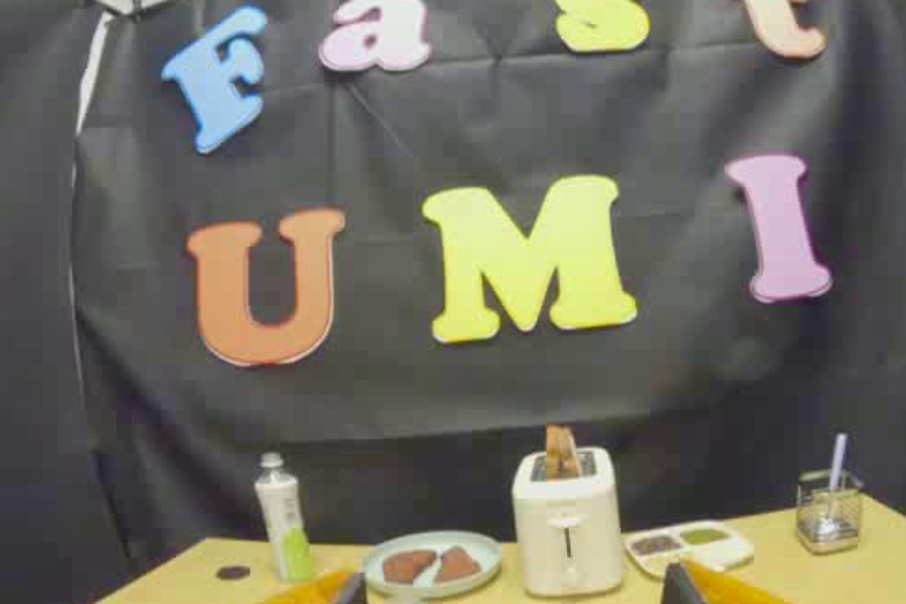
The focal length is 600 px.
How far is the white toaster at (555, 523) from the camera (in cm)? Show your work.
Actual size ≈ 11.9 cm
Edges: (516, 527), (618, 518)
Apparent size = √((618 − 516)² + (527 − 518)²) = 102 px
Distance = focal length × actual size / apparent size = 600 × 11.9 / 102 = 70.0 cm
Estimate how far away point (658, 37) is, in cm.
105.4
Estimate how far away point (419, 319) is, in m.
0.99
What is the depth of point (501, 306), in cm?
100.3
